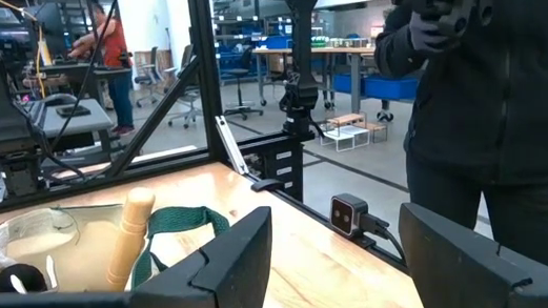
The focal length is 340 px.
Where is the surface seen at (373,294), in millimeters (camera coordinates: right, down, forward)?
(106, 149, 350)

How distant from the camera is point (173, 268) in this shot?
68 millimetres

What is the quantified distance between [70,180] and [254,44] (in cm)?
525.3

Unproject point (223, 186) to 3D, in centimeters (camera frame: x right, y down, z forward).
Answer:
(-9.6, 6.3, 66.8)

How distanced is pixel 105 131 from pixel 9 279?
868mm

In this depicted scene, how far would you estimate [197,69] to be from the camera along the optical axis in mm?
760

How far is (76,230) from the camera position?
257mm

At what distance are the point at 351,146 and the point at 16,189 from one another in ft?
10.796

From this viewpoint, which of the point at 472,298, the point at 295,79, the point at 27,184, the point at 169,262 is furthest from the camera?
the point at 295,79

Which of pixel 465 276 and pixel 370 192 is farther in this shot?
pixel 370 192

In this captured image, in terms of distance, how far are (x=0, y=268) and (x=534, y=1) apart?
682mm

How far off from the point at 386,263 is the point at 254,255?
1.190ft

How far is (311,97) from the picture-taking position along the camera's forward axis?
86.9 centimetres

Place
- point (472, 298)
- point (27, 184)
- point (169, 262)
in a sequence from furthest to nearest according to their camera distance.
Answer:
point (27, 184) → point (169, 262) → point (472, 298)

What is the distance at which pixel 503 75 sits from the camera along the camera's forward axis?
1.705ft

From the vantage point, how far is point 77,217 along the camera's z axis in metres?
0.261

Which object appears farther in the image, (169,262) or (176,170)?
(176,170)

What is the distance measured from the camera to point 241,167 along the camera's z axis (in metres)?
0.743

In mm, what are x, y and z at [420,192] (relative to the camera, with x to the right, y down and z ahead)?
(310, 82, 696)

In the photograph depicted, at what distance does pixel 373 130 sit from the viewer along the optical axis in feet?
12.527

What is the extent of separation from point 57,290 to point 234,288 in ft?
0.804

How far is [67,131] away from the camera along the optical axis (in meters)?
0.983

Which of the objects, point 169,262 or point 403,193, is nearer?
point 169,262
